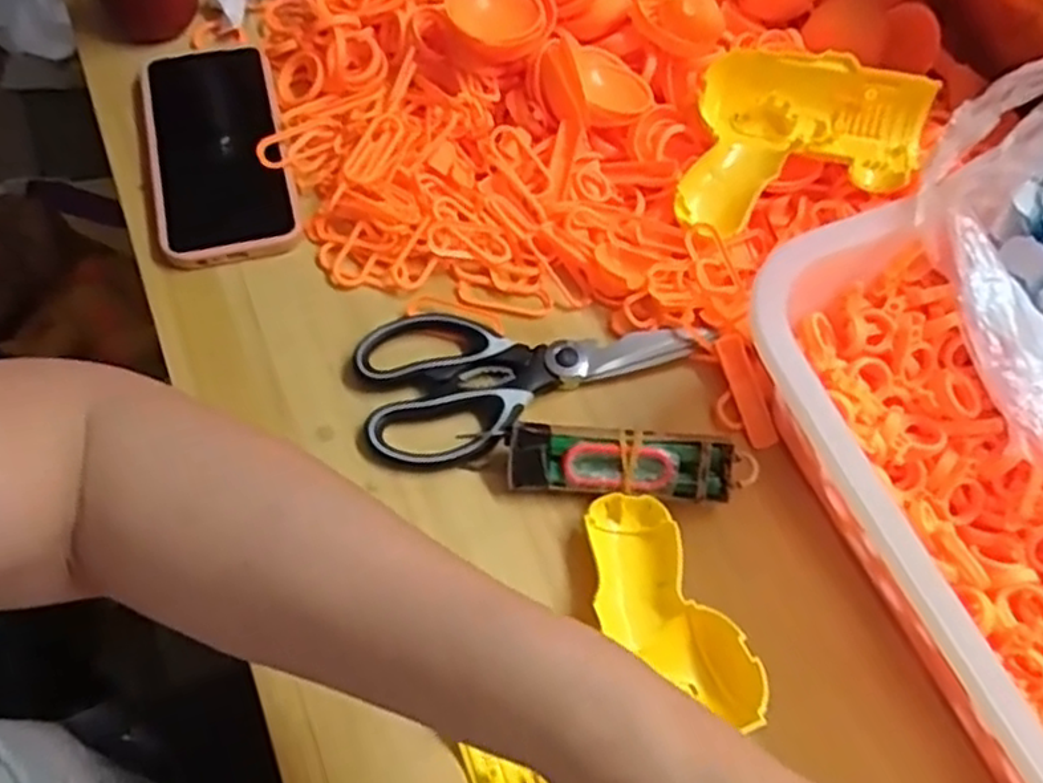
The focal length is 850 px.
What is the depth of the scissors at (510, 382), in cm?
46.4
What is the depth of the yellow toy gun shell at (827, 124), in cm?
49.9
